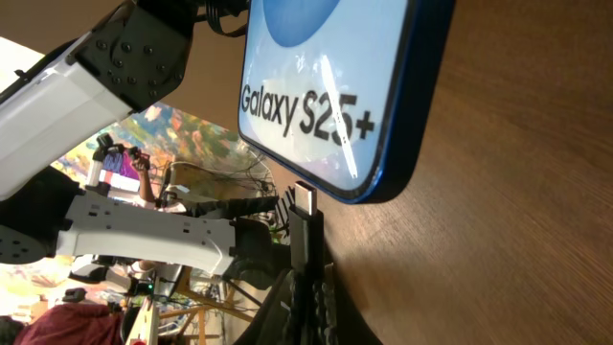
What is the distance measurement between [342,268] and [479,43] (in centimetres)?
36.2

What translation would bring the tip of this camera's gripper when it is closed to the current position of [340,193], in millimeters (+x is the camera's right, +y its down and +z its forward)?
(6, -31, -43)

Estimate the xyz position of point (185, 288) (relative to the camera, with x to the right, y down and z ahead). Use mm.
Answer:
(-705, 698, 1842)

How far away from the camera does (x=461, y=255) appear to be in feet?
1.076

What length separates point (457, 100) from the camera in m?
0.392

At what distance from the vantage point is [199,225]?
41.6 centimetres

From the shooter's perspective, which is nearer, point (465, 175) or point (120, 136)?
point (465, 175)

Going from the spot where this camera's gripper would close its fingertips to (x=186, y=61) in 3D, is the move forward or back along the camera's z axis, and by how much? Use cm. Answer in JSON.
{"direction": "forward", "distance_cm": 13.4}

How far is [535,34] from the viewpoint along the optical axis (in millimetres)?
333

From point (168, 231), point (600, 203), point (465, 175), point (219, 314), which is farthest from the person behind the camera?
point (219, 314)

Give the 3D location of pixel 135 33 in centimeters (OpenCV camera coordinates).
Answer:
(-11.4, -9.3, 20.8)

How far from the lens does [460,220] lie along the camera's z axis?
1.117ft

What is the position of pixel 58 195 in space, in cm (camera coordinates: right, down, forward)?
(-26.6, 2.7, 33.5)

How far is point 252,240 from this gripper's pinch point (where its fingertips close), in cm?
35.8

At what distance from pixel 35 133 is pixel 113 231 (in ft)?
0.455

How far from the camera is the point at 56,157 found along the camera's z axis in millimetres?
274

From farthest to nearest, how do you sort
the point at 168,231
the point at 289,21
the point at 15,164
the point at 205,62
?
the point at 205,62 → the point at 168,231 → the point at 15,164 → the point at 289,21

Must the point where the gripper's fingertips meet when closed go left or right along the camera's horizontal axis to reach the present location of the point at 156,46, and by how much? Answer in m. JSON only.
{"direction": "left", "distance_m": 0.102}

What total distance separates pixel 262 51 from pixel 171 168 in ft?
8.648

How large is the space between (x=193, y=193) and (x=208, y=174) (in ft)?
0.895

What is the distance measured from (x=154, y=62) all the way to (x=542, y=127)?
1.146 ft

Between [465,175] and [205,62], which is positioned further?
[205,62]

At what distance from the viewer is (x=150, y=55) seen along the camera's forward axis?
218 millimetres

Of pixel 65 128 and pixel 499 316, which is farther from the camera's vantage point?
pixel 499 316

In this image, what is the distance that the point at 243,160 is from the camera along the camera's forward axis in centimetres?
276.7

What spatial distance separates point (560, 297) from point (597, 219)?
0.225ft

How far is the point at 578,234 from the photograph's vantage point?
25.2 centimetres
